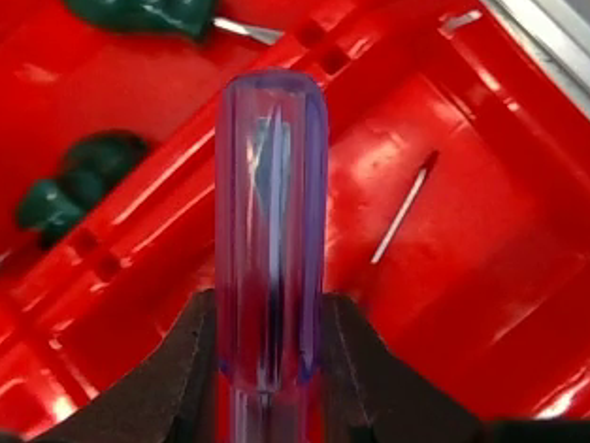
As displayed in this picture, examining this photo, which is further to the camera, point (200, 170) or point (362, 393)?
point (200, 170)

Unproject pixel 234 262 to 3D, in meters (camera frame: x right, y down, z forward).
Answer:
(-0.011, 0.007, 0.133)

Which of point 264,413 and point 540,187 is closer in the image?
point 264,413

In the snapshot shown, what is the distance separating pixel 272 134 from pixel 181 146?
89mm

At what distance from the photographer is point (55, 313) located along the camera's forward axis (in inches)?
8.48

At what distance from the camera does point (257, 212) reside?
0.130 metres

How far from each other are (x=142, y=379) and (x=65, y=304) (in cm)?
12.5

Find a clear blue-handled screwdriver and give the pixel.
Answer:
(268, 234)

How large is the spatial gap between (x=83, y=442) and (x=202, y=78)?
0.227m

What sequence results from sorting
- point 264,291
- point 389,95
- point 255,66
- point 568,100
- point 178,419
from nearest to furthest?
point 178,419 → point 264,291 → point 255,66 → point 568,100 → point 389,95

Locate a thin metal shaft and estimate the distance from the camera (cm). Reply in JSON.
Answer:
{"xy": [406, 208], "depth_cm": 28.0}

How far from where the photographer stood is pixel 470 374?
272mm

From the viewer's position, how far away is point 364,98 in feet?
0.847

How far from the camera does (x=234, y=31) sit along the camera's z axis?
0.283 metres

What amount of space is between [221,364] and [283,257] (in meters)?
0.023

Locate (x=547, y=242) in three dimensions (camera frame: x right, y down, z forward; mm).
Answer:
(93, 8, 276)

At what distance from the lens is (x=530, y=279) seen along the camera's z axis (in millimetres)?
276

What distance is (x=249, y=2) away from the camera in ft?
0.946

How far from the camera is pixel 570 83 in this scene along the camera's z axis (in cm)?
29.9
